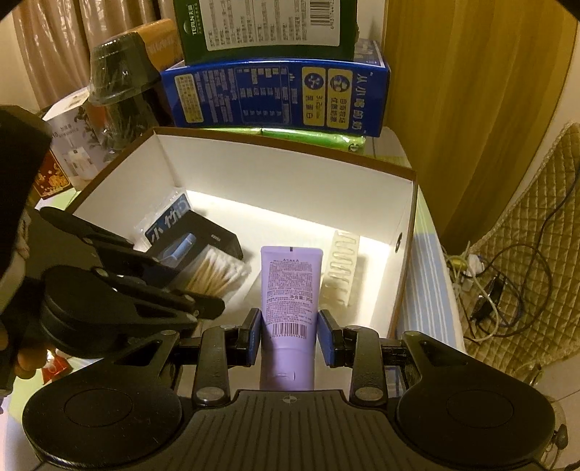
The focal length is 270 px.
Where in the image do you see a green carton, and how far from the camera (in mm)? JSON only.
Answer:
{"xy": [268, 25], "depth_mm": 211}

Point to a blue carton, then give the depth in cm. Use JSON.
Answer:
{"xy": [275, 94], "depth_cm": 27.6}

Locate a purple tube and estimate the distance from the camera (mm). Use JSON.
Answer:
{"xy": [290, 286], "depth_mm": 150}

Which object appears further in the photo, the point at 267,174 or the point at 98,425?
the point at 267,174

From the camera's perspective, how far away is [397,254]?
0.235 meters

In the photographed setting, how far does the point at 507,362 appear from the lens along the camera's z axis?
0.485 meters

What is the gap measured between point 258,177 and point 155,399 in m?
0.293

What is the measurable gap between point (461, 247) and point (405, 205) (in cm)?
69.9

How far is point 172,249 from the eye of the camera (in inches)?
10.84

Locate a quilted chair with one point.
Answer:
(536, 225)

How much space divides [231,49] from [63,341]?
12.28 inches

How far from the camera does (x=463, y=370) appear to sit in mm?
59

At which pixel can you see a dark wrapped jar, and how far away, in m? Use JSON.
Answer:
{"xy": [120, 90], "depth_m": 0.256}

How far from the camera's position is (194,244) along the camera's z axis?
27.8cm

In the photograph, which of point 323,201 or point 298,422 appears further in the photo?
point 323,201

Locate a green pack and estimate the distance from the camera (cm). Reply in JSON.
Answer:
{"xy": [315, 136], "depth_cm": 30.8}

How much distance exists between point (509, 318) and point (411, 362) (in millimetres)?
724

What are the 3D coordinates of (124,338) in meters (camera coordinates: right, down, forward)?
(-0.070, 0.037, 0.096)

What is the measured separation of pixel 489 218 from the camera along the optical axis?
0.687m

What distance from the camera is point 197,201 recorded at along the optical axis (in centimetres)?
38.1

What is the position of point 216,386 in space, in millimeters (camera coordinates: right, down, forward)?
(-18, 34, 61)

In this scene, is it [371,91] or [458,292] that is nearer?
[371,91]

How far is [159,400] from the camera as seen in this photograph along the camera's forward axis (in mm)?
51
